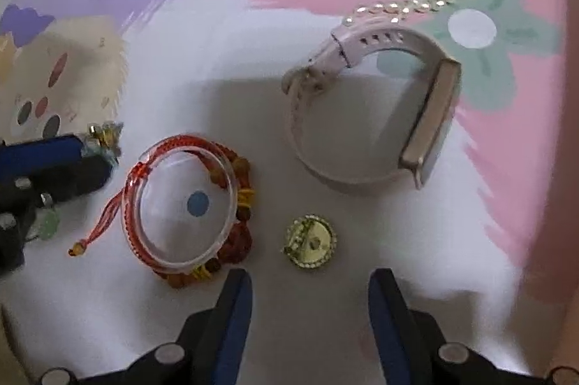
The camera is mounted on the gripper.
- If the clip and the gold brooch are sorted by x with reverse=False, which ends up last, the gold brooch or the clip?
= the gold brooch
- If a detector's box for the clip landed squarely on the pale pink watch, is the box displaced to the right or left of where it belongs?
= right
